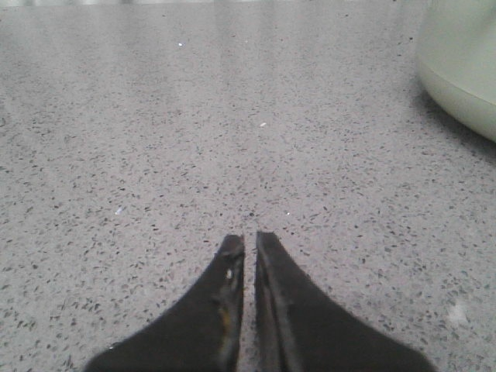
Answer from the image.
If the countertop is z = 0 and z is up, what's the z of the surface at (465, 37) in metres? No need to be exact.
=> 0.07 metres
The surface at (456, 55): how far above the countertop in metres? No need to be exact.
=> 0.06 metres
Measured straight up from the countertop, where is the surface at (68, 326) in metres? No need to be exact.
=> 0.00 metres
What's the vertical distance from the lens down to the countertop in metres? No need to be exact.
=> 0.13 metres
